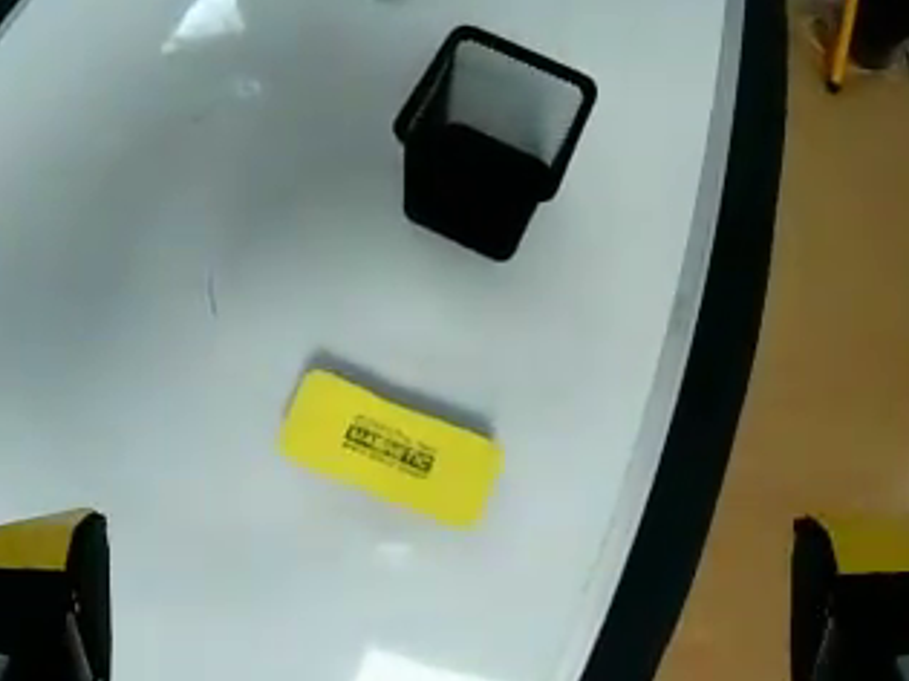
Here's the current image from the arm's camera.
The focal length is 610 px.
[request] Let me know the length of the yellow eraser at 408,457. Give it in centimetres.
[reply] It's 11.0 centimeters long.
